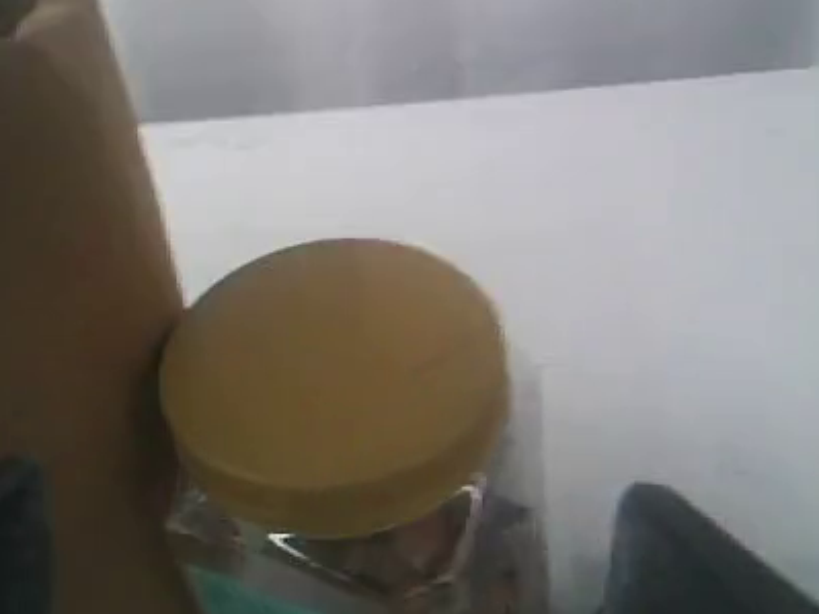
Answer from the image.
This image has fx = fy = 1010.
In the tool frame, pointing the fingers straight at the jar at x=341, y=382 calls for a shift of 4 millimetres to the right and 49 millimetres down.
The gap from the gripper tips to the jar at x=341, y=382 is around 150 millimetres.
